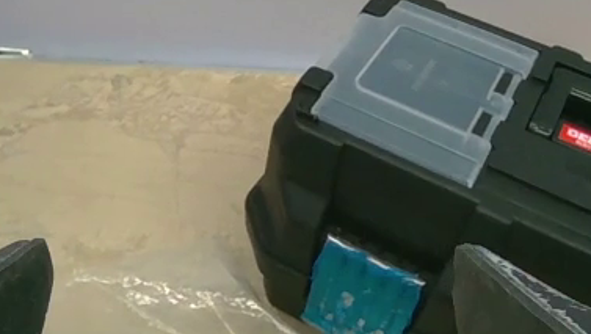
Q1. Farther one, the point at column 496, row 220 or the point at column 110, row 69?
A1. the point at column 110, row 69

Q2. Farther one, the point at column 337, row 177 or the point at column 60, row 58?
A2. the point at column 60, row 58

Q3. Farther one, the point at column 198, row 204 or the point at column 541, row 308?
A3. the point at column 198, row 204

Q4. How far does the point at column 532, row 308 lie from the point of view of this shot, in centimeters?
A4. about 10.6 cm

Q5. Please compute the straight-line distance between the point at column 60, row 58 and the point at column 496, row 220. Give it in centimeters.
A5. about 54.4 cm

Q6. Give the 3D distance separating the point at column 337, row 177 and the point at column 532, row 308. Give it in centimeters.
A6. about 29.8 cm

